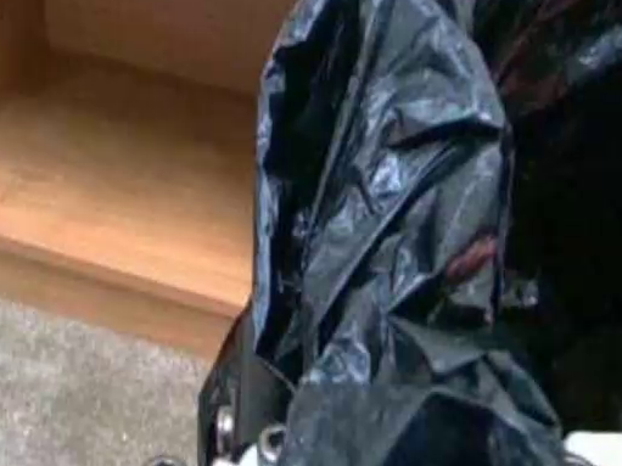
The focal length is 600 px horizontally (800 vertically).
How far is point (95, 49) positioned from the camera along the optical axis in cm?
74.4

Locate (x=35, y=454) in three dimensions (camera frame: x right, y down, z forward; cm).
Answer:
(-22.0, 13.2, 45.0)

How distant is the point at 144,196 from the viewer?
0.57 meters

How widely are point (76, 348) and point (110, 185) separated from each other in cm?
12.6

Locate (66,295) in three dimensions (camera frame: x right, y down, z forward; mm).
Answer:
(-227, 43, 532)

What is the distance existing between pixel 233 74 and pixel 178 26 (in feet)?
0.25

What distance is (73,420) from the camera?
47.6 centimetres

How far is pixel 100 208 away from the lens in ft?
1.80

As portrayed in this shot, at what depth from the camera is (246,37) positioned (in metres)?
0.71

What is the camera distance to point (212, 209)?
1.902 ft

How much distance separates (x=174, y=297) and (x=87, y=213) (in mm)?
111

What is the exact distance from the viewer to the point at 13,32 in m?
0.66

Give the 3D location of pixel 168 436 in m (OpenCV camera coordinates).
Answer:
(-0.121, 0.128, 0.484)

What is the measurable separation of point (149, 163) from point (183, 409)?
205 millimetres

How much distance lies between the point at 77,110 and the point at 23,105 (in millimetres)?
56

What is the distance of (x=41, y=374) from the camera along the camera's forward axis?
498mm

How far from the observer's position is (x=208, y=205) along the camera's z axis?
584mm

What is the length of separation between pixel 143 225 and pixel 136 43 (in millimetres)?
262
